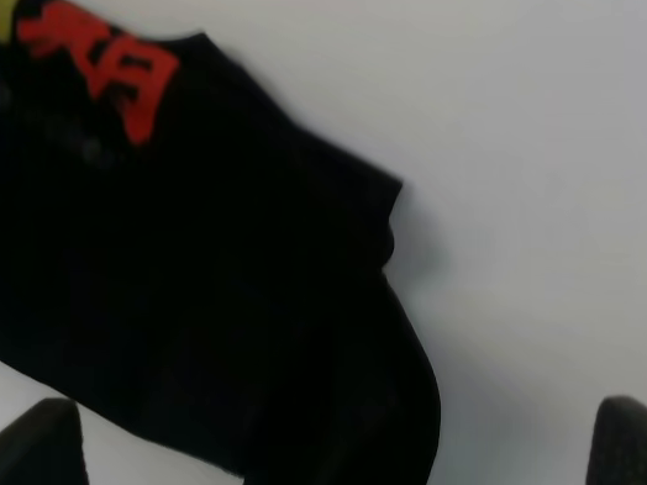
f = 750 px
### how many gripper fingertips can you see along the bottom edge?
There are two gripper fingertips in view.

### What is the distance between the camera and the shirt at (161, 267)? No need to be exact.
30 cm

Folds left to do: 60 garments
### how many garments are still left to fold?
60 garments

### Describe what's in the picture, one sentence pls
A black piece of cloth, possibly a shirt, with a red print near the top left lies on a plain whitish surface, with dark gripper tips at the lower corners.

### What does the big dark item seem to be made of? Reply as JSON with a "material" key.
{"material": "fabric"}

